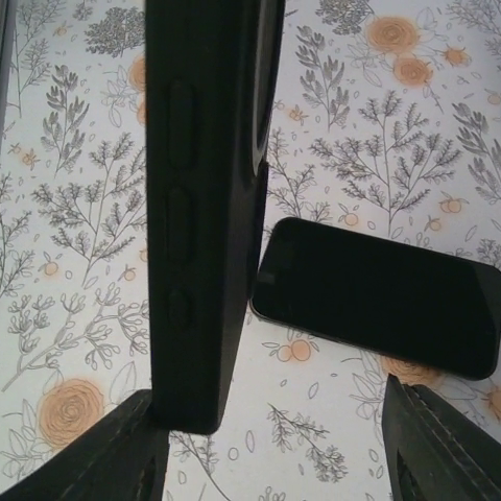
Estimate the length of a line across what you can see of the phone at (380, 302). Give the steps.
Real span: about 7.0 cm
Opposite edges: (369, 348), (396, 242)
Span in the image = sqrt((396 - 369)^2 + (348 - 242)^2) = 109 px
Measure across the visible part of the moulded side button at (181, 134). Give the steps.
Real span: about 1.2 cm
Opposite edges: (181, 80), (181, 168)
Span in the image = 168 - 80 = 88 px
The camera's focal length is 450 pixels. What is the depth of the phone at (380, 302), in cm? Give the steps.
Distance = focal length * real span / span in the image = 450 * 7.0 / 109 = 28.9 cm
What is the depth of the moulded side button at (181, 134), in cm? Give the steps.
Distance = focal length * real span / span in the image = 450 * 1.2 / 88 = 6.1 cm
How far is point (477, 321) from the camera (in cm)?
26.0
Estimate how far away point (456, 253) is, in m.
0.287
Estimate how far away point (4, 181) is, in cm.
32.9
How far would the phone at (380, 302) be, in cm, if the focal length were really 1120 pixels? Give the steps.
Distance = focal length * real span / span in the image = 1120 * 7.0 / 109 = 71.9 cm
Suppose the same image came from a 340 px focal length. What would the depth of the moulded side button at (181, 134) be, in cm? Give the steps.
Distance = focal length * real span / span in the image = 340 * 1.2 / 88 = 4.6 cm
